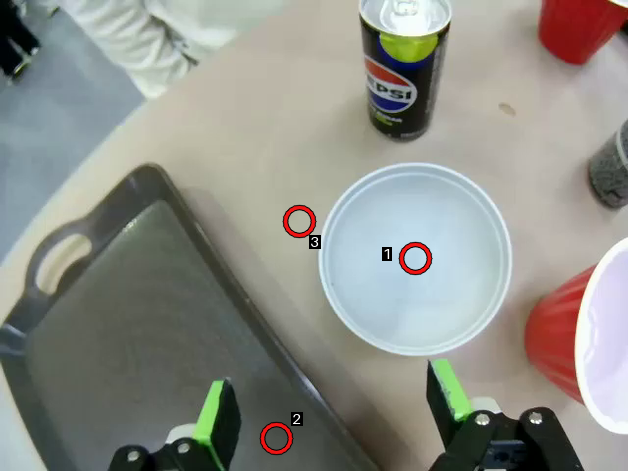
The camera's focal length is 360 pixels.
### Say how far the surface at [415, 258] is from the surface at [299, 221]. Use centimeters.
8.7 cm

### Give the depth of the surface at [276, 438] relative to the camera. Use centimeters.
22.3 cm

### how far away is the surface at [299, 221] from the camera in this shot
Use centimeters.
26.1 cm

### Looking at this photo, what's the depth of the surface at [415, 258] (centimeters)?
23.8 cm

